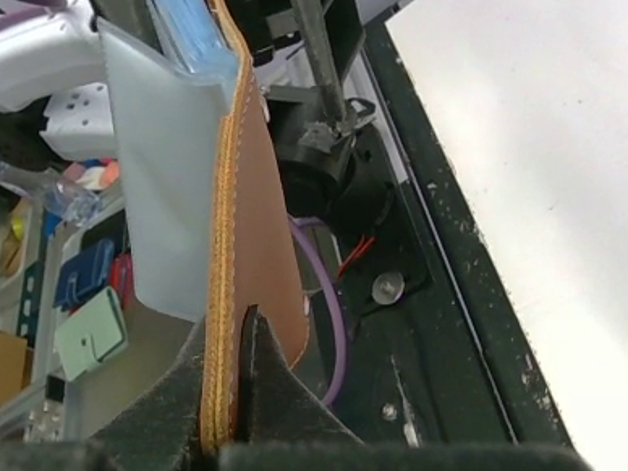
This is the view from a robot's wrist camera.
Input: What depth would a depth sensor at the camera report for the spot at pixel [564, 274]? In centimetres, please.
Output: 44.6
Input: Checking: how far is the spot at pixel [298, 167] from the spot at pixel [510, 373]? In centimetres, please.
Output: 20.6
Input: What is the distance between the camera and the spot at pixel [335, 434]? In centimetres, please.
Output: 8.0
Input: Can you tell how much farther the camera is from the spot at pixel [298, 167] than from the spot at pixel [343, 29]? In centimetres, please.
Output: 22.9
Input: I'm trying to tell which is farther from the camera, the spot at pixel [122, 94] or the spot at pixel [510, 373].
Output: spot at pixel [510, 373]
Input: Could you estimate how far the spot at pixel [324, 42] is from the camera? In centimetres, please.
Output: 21.6
